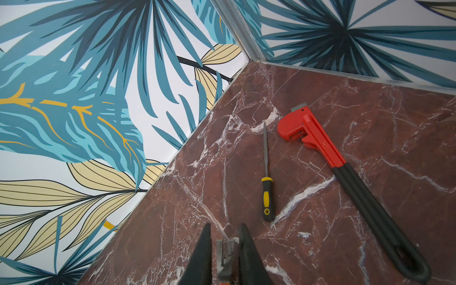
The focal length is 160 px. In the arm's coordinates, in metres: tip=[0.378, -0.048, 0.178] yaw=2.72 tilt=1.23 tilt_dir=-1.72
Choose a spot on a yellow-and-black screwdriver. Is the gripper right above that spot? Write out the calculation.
Yellow-and-black screwdriver: at (266, 180)
Going straight down, the gripper lands at: (307, 256)
Offset right in the picture: about -0.028 m
Offset up in the picture: about 0.095 m
Picture right, in the arm's axes = (cos(yaw), sin(yaw)) = (cos(2.72), sin(2.72)) = (-0.912, 0.409)
Picture up, in the arm's axes = (-sin(yaw), cos(yaw)) = (-0.409, -0.912)
Move = offset right * picture right + offset up * picture up = -0.028 * (-0.912, 0.409) + 0.095 * (-0.409, -0.912) = (-0.013, -0.098) m
Target = tip + move = (0.378, -0.048) + (-0.013, -0.098) = (0.365, -0.146) m
Length of the move = sqrt((-0.013)^2 + (-0.098)^2) = 0.099 m
Lined up (within 0.02 m)? 0.099 >= 0.02, so no
